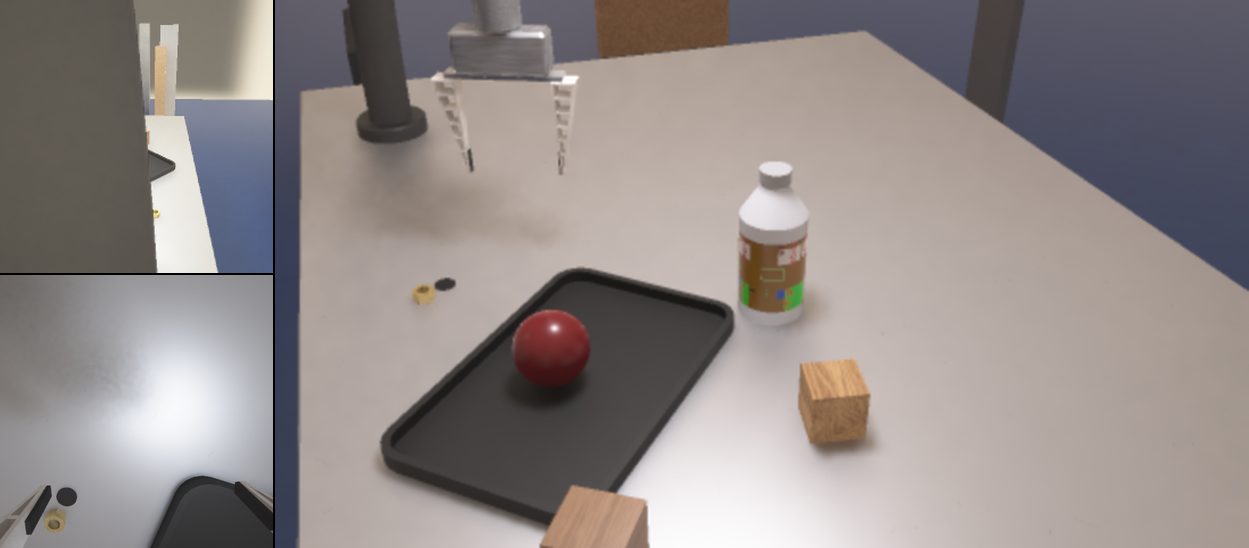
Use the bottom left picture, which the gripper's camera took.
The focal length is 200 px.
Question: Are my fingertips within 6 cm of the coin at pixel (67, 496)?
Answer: No.

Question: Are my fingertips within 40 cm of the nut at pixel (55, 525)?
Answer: Yes.

